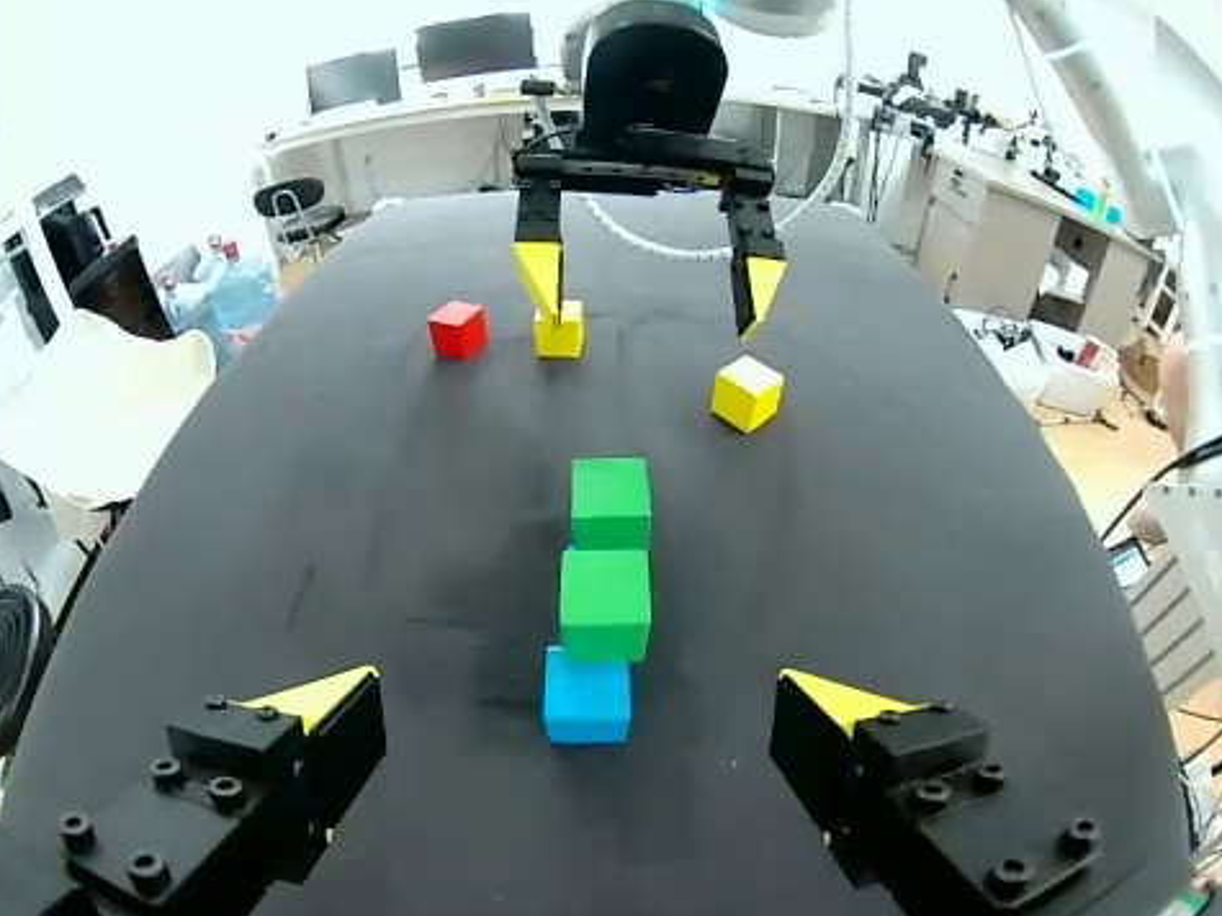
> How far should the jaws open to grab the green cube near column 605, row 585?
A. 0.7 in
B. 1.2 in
B. 1.2 in
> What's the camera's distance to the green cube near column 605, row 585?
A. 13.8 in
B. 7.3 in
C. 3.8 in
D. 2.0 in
B. 7.3 in
